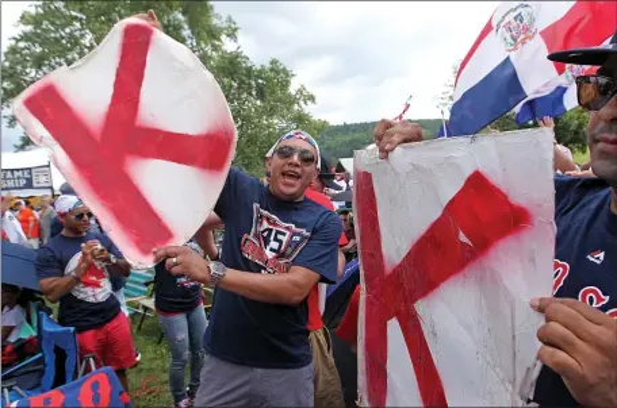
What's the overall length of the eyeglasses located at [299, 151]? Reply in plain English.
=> Tip to tip, the eyeglasses located at [299, 151] measures about 15 centimeters.
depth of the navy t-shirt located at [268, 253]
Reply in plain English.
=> The depth of the navy t-shirt located at [268, 253] is 250 centimeters.
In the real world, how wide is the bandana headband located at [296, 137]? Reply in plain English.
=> The real width of the bandana headband located at [296, 137] is roughly 17 centimeters.
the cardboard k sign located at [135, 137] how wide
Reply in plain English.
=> The true width of the cardboard k sign located at [135, 137] is 62 centimeters.
